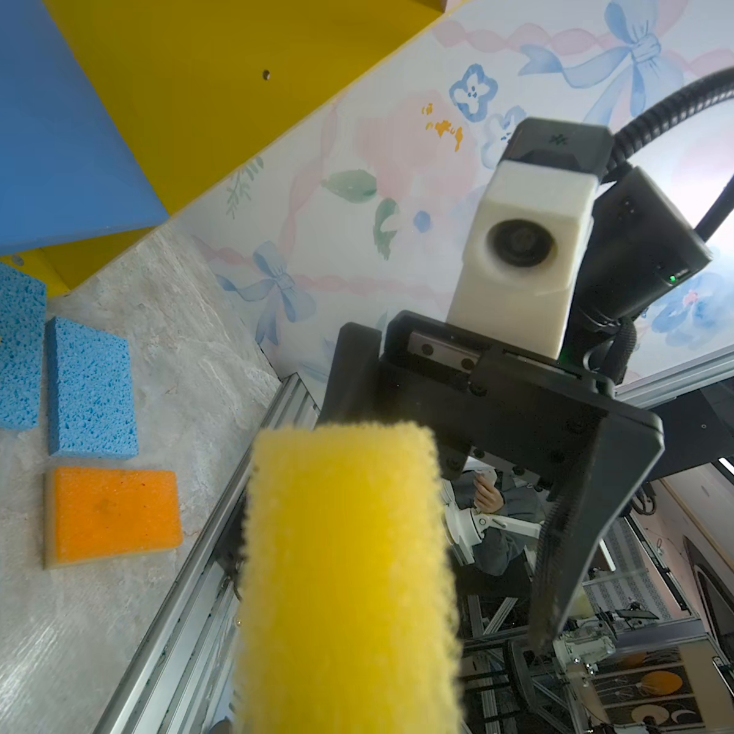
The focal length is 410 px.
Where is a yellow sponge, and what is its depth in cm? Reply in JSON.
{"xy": [350, 648], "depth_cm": 4.6}
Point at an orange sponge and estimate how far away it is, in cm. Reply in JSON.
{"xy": [113, 511], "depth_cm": 34.3}
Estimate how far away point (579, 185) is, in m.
0.12
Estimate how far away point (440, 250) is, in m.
0.67
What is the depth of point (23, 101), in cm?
25.7
